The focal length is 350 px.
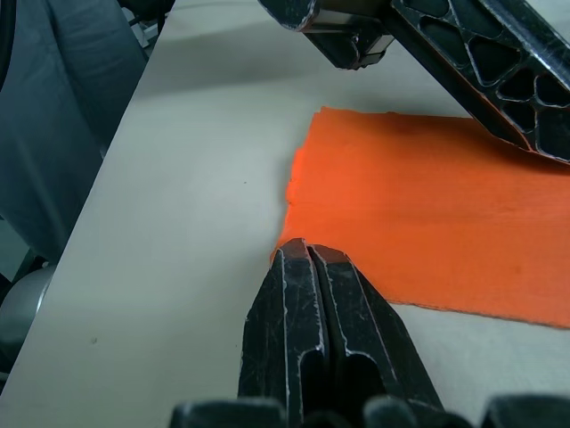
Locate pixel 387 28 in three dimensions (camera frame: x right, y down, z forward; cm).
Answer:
(3.0, -5.4, 10.2)

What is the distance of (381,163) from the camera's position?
11.7 cm

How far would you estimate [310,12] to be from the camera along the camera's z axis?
84mm

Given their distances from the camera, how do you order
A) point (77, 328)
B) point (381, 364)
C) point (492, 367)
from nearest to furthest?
point (381, 364) → point (492, 367) → point (77, 328)

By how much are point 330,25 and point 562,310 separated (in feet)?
0.302

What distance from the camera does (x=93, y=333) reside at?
99 millimetres

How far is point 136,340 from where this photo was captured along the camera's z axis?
0.313 feet

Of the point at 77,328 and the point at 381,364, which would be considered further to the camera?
the point at 77,328

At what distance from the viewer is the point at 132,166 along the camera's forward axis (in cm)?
14.3

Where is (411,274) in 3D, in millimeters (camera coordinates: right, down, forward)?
(34, 17, 95)

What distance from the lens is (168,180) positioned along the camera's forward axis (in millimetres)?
133

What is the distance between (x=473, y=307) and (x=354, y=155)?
0.196 feet

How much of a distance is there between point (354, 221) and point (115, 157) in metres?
0.107

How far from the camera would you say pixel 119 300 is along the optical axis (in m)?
0.104

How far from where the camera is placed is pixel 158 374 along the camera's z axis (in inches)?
3.47

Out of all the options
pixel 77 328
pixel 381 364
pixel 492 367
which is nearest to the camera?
pixel 381 364

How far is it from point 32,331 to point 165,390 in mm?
51

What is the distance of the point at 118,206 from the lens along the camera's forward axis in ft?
0.427

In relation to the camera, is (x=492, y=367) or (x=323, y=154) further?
(x=323, y=154)

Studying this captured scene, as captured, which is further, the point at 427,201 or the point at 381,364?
the point at 427,201

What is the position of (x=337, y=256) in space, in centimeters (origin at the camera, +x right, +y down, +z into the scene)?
(1.2, 1.1, 8.4)

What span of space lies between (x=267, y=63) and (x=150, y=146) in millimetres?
68
